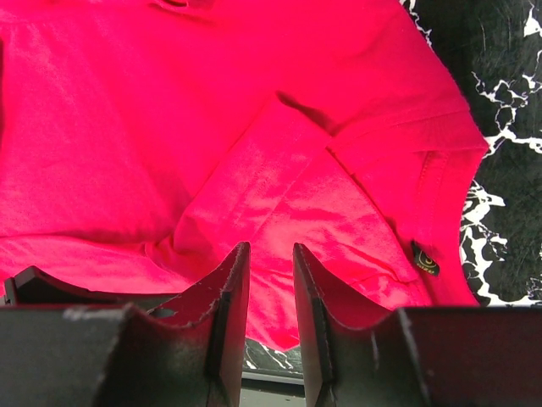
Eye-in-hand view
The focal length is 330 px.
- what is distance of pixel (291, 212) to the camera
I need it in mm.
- 213 millimeters
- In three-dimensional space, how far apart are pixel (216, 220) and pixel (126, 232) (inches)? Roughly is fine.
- 4 inches
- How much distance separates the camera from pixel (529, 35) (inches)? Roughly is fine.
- 5 inches
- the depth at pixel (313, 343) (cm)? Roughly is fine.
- 8 centimeters
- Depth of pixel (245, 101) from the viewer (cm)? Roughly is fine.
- 19 centimeters
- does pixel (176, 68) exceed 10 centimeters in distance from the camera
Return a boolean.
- true
